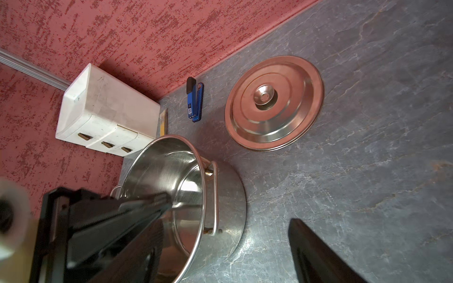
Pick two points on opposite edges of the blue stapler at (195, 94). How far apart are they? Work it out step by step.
Real size ~ 15.0 cm
Opposite edges: (195, 79), (195, 122)
Size in the image = 122 - 79 = 43 px
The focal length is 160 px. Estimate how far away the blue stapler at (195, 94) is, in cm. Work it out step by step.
Distance from the camera = focal length * real size / size in the image = 160 * 15.0 / 43 = 55.8 cm
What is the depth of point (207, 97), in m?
0.579
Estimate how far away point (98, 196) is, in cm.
18.8
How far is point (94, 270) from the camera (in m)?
0.139
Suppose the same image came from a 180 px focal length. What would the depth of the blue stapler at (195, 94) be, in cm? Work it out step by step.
Distance from the camera = focal length * real size / size in the image = 180 * 15.0 / 43 = 62.8 cm
